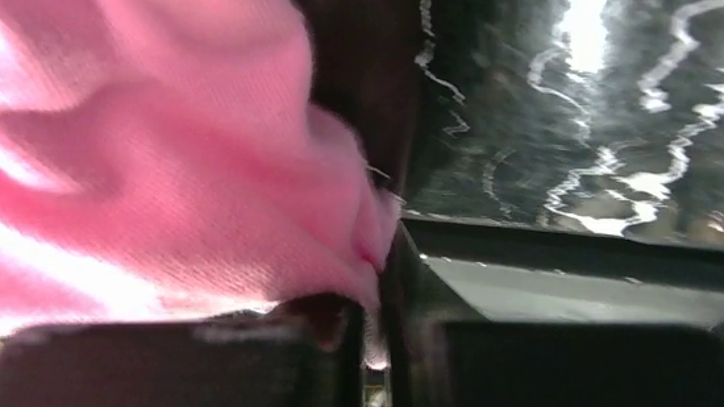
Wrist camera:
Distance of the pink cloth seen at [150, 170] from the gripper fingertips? 3.2in
